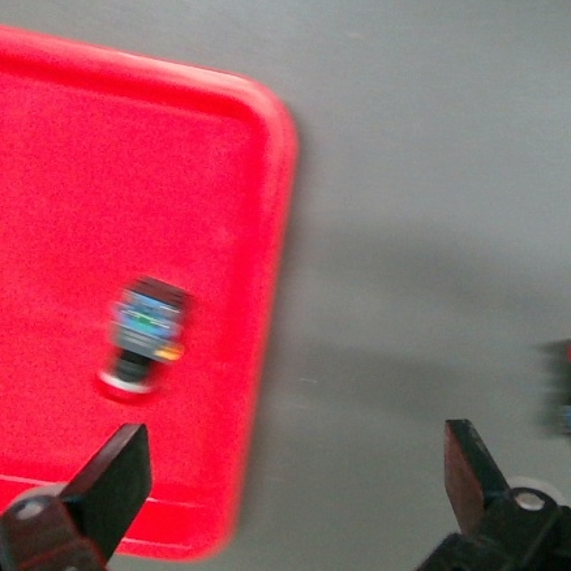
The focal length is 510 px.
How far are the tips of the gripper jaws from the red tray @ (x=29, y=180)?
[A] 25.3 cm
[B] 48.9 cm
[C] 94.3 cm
A
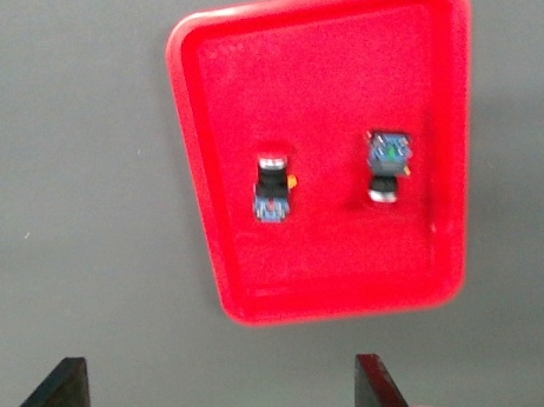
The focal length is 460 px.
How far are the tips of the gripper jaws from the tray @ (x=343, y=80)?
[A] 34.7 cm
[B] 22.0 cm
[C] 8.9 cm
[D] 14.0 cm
A
